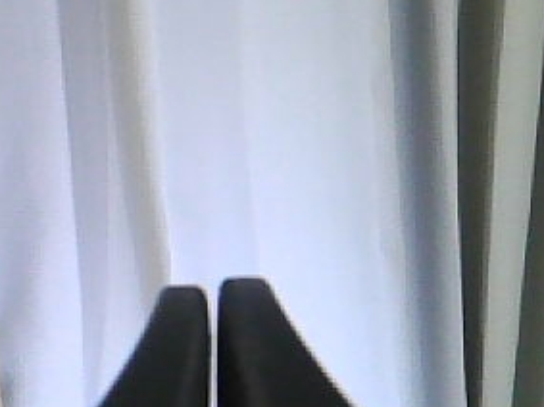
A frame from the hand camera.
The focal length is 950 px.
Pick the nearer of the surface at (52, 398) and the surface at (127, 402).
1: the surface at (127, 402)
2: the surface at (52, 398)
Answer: 1
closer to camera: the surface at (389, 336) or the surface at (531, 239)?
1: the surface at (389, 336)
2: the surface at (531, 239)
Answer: 1
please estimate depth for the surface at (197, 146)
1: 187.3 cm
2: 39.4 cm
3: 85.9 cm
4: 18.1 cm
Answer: 3
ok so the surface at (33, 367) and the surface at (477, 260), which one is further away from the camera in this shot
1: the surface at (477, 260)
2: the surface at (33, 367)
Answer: 1
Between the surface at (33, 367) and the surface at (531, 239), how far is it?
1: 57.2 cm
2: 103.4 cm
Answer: 1
